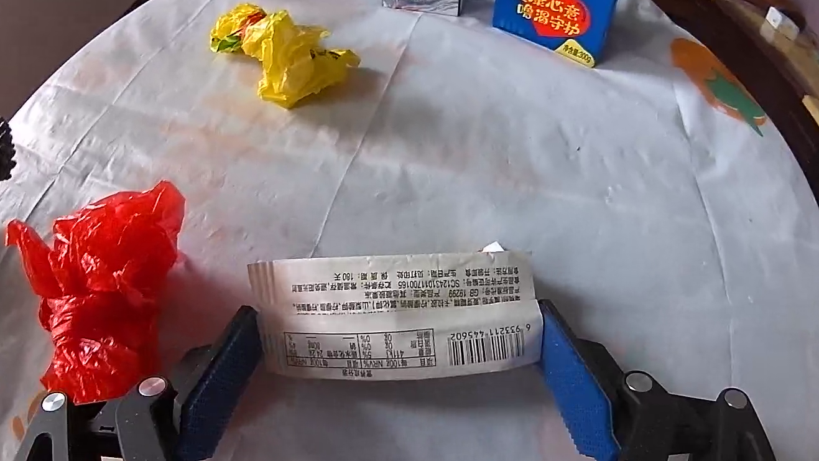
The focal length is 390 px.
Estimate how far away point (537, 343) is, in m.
0.101
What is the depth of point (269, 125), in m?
0.171
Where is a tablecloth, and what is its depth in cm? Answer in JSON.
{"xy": [459, 171], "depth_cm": 15.3}
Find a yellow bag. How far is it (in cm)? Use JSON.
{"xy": [291, 53], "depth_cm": 15.4}
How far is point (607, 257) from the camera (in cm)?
12.8
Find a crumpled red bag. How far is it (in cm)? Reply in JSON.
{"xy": [98, 289], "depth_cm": 8.4}
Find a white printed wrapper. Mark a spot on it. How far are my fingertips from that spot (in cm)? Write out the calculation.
Where the fingertips would meet: pixel (394, 311), depth ≈ 12.9 cm
White printed wrapper: pixel (390, 289), depth ≈ 10.5 cm
Ahead = object depth - fingertip depth = 10.5 - 12.9 = -2.4 cm
Right of the fingertips ≈ -0.1 cm
Down from the fingertips ≈ -1.3 cm
Total distance = √(ahead² + right² + down²) = √((-2.4)² + (-0.1)² + (-1.3)²) = 2.7 cm
